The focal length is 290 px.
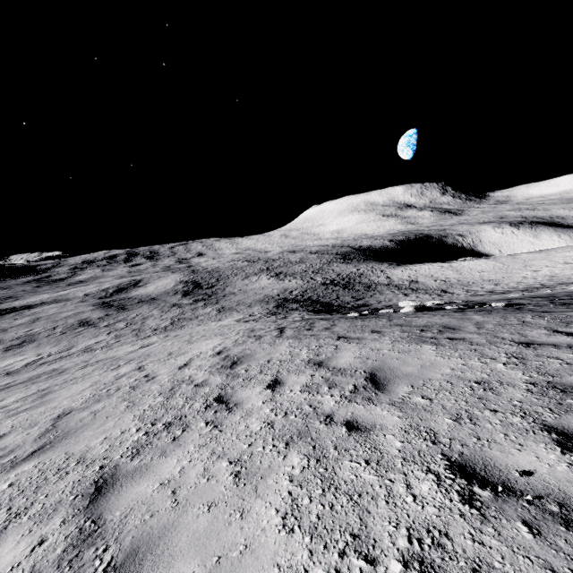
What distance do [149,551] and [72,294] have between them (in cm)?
8442

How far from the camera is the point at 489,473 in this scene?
7.93 ft

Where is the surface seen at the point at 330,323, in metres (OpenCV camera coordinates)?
(1.82, 1.53, 11.78)

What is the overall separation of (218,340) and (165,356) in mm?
2127

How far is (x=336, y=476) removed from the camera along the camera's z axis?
108 inches

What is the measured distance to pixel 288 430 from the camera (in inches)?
149

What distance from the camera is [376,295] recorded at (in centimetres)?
3750

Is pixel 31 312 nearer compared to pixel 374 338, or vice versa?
pixel 374 338

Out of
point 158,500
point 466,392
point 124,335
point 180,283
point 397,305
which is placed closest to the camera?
point 158,500

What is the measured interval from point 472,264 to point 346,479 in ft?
174

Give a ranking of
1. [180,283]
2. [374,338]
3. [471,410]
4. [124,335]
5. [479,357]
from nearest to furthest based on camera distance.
[471,410], [479,357], [374,338], [124,335], [180,283]

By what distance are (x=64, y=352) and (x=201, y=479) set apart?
88.4ft

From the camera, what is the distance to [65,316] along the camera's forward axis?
43594 mm

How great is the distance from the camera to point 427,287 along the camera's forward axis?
128 ft

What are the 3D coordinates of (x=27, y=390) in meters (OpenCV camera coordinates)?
(-9.87, 3.97, 10.91)

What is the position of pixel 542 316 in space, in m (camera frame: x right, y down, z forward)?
(6.66, 0.78, 7.46)

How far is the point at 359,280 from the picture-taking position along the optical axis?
50.5 m

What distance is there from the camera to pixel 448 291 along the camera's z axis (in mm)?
34062

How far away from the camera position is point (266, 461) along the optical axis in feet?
10.6

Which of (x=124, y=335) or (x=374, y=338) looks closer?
(x=374, y=338)

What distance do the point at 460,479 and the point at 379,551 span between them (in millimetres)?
965

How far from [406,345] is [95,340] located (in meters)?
29.3
